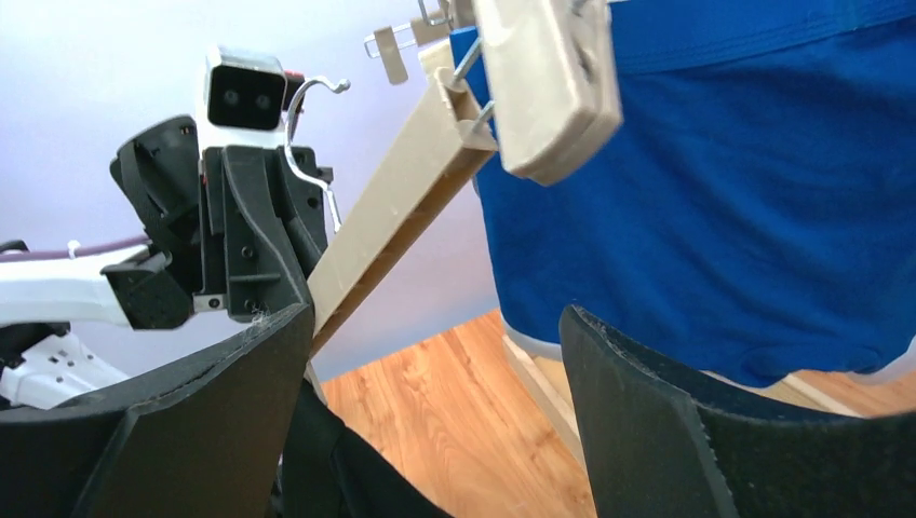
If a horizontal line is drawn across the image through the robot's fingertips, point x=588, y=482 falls below it.
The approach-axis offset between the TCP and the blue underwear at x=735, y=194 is 0.081 m.
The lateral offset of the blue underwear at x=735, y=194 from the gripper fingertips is 0.137 m right.
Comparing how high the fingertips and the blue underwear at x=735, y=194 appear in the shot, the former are lower.
